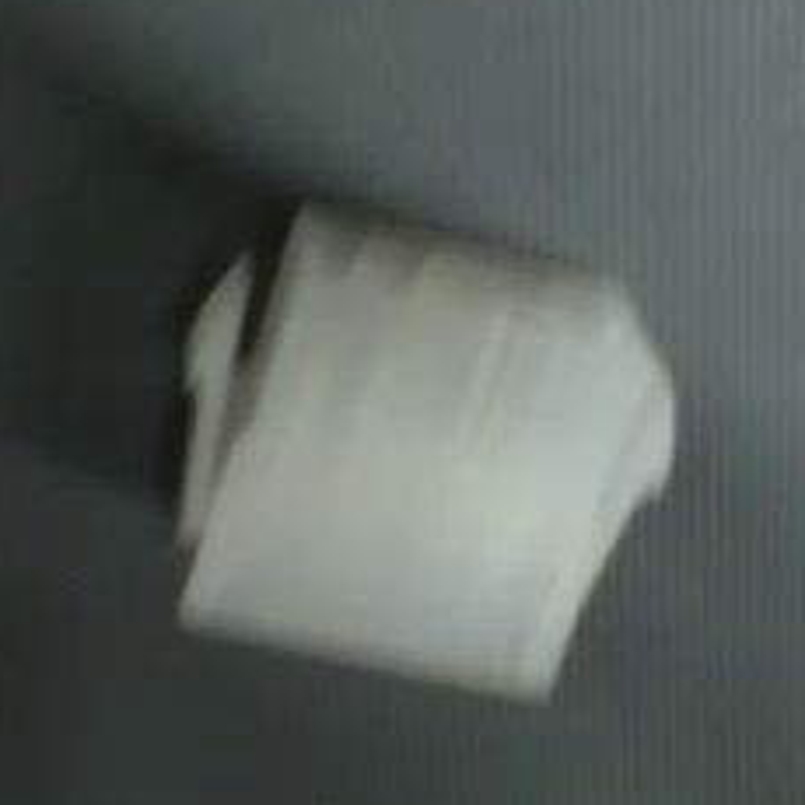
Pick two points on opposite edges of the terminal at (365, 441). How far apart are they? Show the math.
Physical size ≈ 3.1 cm
Edge pixels: (184, 403), (646, 502)
Apparent size = sqrt((646 - 184)^2 + (502 - 403)^2) = 472 px
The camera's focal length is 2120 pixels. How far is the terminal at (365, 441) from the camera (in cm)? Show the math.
Depth = focal length * physical size / apparent size = 2120 * 3.1 / 472 = 13.9 cm
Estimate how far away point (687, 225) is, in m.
0.14
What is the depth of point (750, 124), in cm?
14.1
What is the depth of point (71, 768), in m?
0.15
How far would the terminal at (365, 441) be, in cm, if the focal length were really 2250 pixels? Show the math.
Depth = focal length * physical size / apparent size = 2250 * 3.1 / 472 = 14.8 cm
